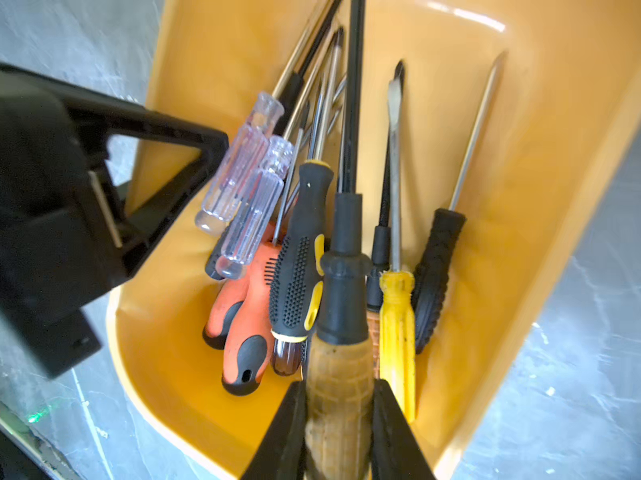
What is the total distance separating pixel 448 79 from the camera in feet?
0.449

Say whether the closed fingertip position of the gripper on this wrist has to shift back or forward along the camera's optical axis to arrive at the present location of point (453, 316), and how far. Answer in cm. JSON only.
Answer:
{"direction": "forward", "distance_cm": 3.8}

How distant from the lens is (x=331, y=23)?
0.149 m

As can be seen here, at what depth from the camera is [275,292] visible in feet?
0.434

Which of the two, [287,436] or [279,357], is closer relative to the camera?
[287,436]

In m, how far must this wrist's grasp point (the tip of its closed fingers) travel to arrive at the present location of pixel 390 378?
0.052

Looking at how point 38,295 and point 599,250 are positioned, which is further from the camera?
point 599,250

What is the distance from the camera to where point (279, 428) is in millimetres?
63

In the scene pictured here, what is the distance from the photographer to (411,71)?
0.141 metres

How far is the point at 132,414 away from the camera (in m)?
0.232

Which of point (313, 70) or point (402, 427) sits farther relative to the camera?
point (313, 70)

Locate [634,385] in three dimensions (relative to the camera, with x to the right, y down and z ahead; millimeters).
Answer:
(158, 68, 131)

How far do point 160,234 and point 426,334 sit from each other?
0.135m

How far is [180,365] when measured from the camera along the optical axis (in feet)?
0.518

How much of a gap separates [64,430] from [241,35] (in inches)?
13.96

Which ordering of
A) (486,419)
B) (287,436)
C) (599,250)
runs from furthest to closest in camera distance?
(486,419) → (599,250) → (287,436)

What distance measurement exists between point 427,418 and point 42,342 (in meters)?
0.140

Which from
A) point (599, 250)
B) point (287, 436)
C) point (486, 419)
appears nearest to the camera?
point (287, 436)

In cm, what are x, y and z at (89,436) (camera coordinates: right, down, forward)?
(-21.1, 16.8, 25.1)

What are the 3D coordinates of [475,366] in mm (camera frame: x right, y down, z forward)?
(58, 44, 100)

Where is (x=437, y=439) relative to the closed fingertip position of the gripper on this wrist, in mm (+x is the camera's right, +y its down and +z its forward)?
(44, 23, 11)

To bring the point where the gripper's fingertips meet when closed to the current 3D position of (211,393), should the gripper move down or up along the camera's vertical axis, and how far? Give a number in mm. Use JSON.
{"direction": "down", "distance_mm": 30}

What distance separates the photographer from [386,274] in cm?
14.1

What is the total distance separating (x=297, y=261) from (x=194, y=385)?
9.6cm

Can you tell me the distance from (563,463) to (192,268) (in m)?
0.233

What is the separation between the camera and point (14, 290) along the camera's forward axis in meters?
0.063

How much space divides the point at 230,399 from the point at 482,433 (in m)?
0.147
